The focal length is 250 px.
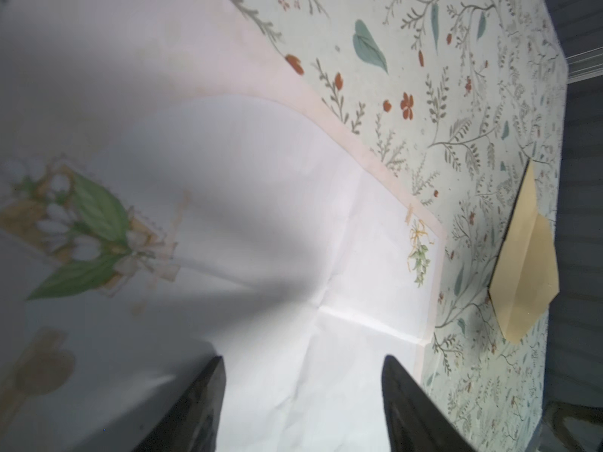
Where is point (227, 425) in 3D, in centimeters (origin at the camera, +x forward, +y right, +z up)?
(10.1, -3.0, -7.4)

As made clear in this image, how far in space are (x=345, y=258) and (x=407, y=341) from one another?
9.5 centimetres

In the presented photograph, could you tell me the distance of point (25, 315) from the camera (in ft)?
0.21

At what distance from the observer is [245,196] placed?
3.94 inches

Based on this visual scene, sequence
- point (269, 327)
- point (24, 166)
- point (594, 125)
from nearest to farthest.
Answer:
point (24, 166) → point (269, 327) → point (594, 125)

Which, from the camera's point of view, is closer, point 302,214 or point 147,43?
point 147,43

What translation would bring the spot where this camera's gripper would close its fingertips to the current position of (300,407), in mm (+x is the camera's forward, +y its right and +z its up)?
(30, 0, -32)

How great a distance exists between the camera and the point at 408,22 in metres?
0.16

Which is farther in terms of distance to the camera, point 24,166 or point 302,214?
point 302,214

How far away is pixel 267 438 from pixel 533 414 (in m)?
0.67

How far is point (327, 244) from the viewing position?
5.09 inches

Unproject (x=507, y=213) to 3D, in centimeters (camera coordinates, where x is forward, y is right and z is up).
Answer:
(32.2, 26.3, 1.5)

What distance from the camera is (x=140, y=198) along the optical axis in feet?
0.26

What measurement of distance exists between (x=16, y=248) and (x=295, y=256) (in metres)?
0.09

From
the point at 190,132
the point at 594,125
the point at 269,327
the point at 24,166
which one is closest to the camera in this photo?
the point at 24,166

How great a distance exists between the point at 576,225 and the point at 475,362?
51.1cm

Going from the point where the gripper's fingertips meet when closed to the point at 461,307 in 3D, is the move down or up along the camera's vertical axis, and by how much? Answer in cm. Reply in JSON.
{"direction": "down", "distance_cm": 2.2}

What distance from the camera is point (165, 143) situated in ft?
0.27

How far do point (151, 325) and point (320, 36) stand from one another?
0.433 feet

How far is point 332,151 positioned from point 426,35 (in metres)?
0.12

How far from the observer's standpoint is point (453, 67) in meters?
0.20

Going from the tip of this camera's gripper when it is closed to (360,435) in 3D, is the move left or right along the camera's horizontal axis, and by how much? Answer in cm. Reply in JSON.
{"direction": "right", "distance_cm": 3.7}

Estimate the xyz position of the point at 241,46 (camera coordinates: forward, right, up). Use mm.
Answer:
(96, -23, 63)

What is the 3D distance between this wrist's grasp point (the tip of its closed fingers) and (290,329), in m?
0.03

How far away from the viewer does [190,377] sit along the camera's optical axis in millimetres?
91

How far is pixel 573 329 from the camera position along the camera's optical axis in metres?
0.55

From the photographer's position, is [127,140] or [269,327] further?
[269,327]
